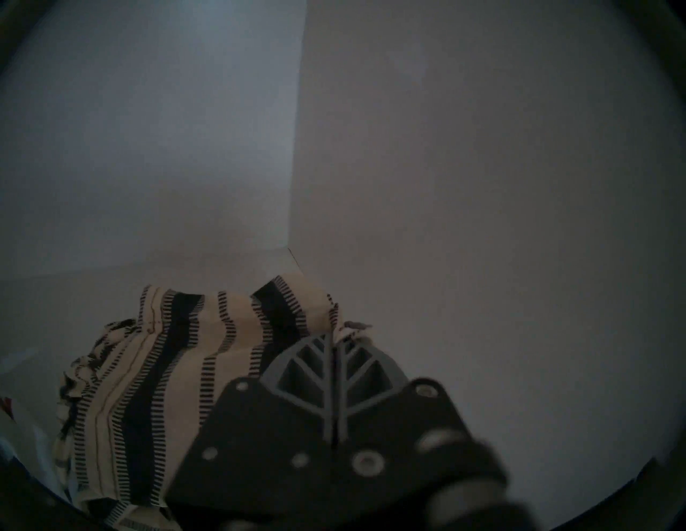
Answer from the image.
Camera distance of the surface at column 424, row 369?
19.6 centimetres
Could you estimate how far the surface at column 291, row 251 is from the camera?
49.0 centimetres
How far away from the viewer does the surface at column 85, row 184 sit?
30.1 centimetres
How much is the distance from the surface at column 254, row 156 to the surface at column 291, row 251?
17.8 centimetres
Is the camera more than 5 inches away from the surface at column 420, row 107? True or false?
true
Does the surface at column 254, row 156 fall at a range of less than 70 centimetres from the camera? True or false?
true
